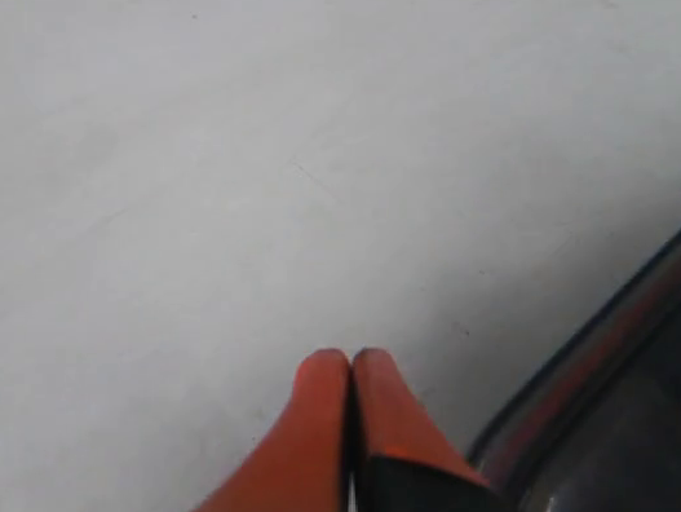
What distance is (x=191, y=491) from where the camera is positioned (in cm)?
16.9

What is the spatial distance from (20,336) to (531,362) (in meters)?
0.150

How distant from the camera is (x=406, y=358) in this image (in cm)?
19.6

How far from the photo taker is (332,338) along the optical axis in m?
0.194

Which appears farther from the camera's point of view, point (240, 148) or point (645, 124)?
point (645, 124)

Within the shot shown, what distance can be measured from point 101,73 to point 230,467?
0.137 m

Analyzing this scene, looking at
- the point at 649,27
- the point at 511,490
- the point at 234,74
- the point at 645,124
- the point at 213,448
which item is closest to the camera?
the point at 511,490

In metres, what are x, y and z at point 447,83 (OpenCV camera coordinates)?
(0.042, -0.068, 0.247)

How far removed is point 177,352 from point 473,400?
0.089m

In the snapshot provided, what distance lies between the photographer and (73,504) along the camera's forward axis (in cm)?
16.2

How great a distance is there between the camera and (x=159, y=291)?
0.620 feet

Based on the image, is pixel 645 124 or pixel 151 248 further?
pixel 645 124

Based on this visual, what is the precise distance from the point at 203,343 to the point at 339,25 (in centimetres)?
13.8

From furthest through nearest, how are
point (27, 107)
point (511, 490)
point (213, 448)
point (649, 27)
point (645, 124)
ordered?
point (649, 27) → point (645, 124) → point (27, 107) → point (213, 448) → point (511, 490)

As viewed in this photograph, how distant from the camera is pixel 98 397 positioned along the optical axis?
6.84 inches

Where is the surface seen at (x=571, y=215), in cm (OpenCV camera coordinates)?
(8.4, -1.5, 23.0)

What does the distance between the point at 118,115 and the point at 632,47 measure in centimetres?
21.5

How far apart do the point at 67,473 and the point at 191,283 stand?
0.059 metres

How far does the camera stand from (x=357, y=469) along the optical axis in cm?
10.5

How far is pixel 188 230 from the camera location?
19.9cm

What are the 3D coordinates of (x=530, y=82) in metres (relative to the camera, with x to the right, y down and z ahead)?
(0.077, -0.070, 0.255)

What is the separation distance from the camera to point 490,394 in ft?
0.643

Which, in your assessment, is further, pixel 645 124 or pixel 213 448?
pixel 645 124
